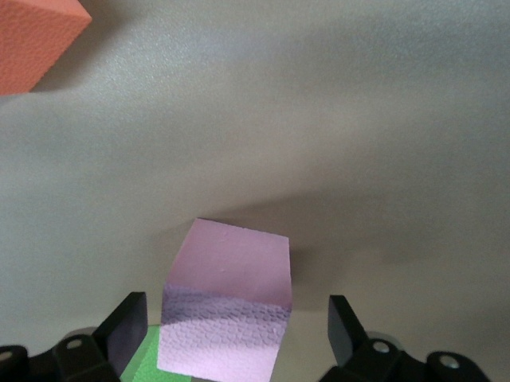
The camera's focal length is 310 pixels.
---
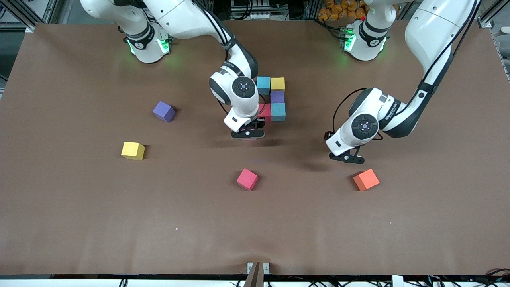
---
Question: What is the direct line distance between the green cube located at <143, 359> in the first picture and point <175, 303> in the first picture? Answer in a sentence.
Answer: The straight-line distance between the green cube located at <143, 359> in the first picture and point <175, 303> in the first picture is 102 mm.

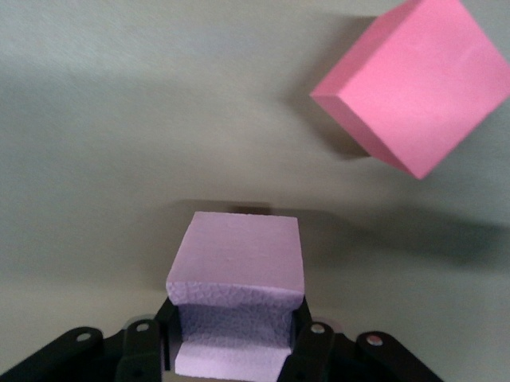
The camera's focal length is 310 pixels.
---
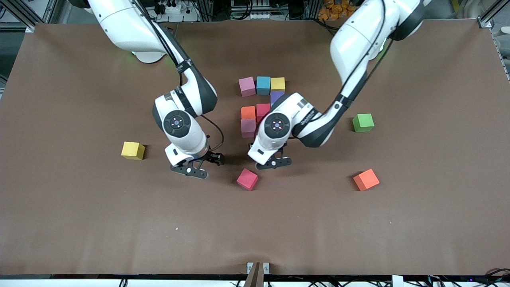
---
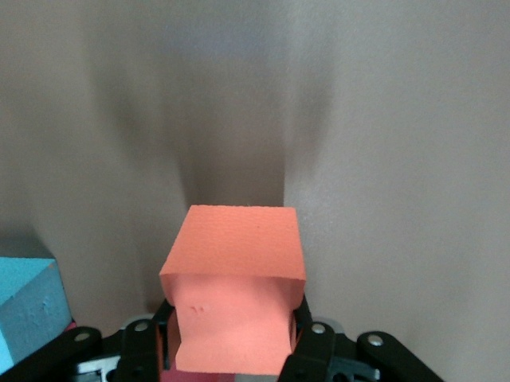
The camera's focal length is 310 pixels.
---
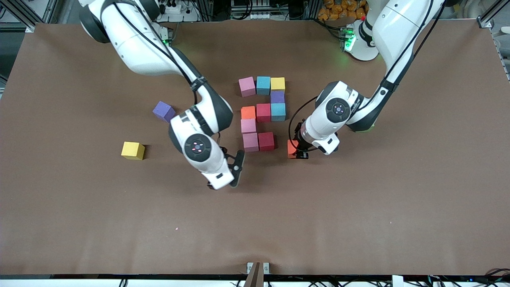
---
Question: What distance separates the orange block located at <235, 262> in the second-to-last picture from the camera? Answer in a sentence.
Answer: The picture puts the orange block located at <235, 262> in the second-to-last picture at a depth of 130 mm.

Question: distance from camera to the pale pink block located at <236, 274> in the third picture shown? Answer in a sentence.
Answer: As far as I can tell, the pale pink block located at <236, 274> in the third picture shown is 131 mm from the camera.

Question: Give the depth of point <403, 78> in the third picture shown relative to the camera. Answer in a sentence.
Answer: The distance from the camera to point <403, 78> in the third picture shown comes out to 134 mm.

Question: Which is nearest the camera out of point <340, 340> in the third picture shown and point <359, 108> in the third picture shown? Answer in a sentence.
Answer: Of point <340, 340> in the third picture shown and point <359, 108> in the third picture shown, the camera is closer to point <340, 340> in the third picture shown.

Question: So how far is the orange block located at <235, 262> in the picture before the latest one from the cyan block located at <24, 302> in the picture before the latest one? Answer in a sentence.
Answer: The orange block located at <235, 262> in the picture before the latest one and the cyan block located at <24, 302> in the picture before the latest one sit about 177 mm from each other.

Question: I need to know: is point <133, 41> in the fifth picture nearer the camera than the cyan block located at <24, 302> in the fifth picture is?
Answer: yes

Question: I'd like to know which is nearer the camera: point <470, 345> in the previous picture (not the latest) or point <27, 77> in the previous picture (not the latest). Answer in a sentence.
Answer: Comparing how far point <470, 345> in the previous picture (not the latest) and point <27, 77> in the previous picture (not the latest) are from the camera, the nearer is point <27, 77> in the previous picture (not the latest).

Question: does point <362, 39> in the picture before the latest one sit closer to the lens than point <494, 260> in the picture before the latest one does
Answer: yes

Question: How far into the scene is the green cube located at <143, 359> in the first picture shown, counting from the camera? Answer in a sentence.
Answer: The camera sees the green cube located at <143, 359> in the first picture shown at a depth of 209 mm.

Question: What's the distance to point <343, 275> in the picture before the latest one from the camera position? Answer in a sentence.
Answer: Point <343, 275> in the picture before the latest one lies at roughly 231 mm from the camera.

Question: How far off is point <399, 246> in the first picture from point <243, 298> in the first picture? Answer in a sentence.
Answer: Taking depth into account, point <243, 298> in the first picture and point <399, 246> in the first picture are 110 mm apart.

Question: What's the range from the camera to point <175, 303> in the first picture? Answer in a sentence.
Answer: The distance from the camera to point <175, 303> in the first picture comes out to 139 mm.

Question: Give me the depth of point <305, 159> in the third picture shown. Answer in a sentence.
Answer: Point <305, 159> in the third picture shown sits 203 mm from the camera.

